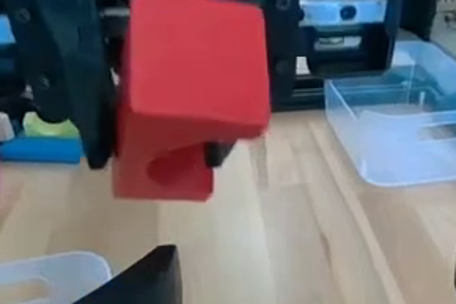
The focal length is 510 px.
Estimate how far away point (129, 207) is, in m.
0.488
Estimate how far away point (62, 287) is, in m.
0.314
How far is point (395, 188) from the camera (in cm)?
50.8
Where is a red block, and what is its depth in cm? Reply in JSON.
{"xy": [197, 60], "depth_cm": 10.7}
